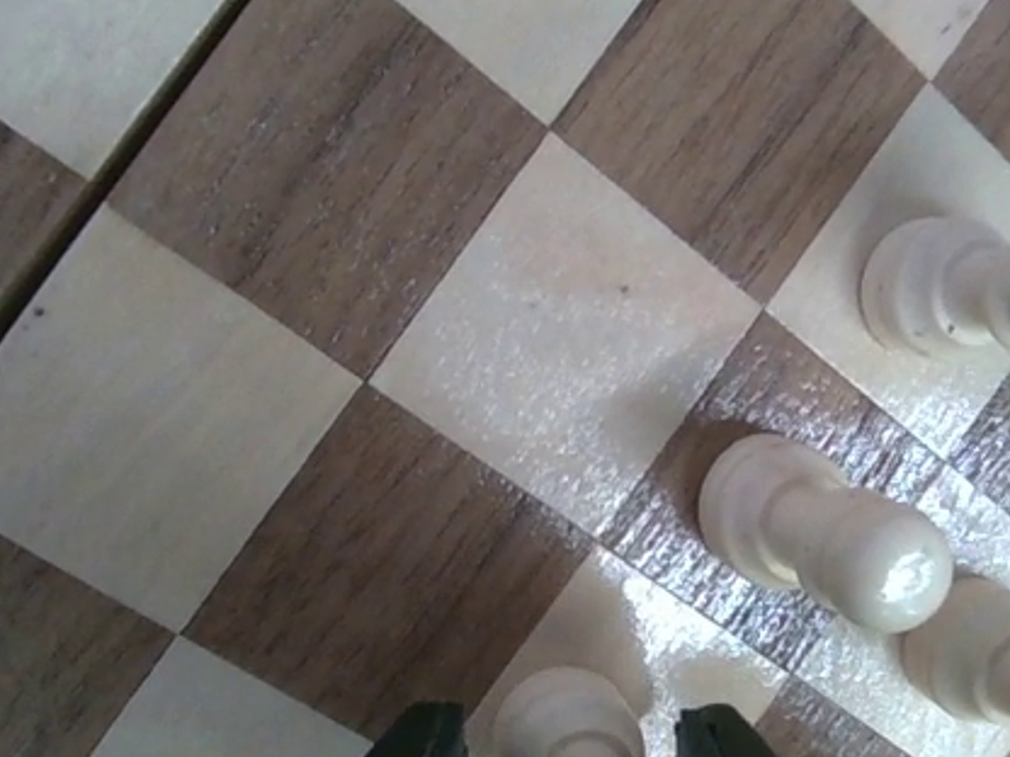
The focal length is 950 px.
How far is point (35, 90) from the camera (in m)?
0.082
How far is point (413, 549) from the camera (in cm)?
9.6
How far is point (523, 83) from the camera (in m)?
0.091
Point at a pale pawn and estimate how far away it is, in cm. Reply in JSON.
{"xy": [780, 513], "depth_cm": 9.2}
